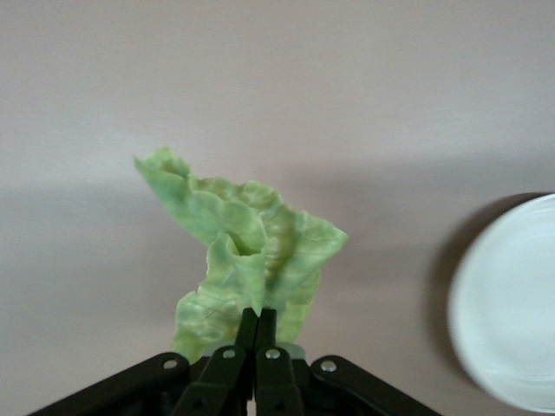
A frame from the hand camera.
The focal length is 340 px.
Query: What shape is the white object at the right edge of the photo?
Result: It looks round, though part of it is cut off by the edge of the photo.
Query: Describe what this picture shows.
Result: A black gripper is at a ruffled, pale green leaf above a plain light surface, with part of a round white dish at the right.
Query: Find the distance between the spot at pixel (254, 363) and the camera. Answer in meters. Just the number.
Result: 0.125
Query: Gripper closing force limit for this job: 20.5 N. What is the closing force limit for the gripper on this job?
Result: 20.5 N
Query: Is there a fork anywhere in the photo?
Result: No, there isn't.
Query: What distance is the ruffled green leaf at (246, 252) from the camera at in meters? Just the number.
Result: 0.164
